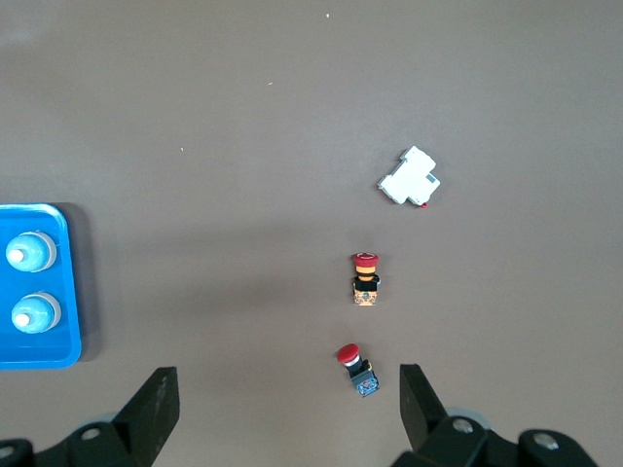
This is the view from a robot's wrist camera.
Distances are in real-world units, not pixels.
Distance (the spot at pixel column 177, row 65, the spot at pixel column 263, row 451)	64.6 centimetres
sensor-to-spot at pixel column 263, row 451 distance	64.6 centimetres
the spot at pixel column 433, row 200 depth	58.2 centimetres
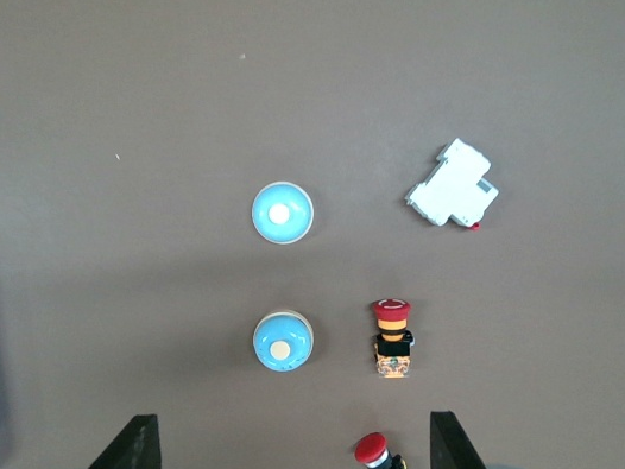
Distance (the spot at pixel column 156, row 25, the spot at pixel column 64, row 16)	9.5 centimetres
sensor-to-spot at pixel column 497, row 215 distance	47.9 centimetres
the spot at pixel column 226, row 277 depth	49.7 centimetres
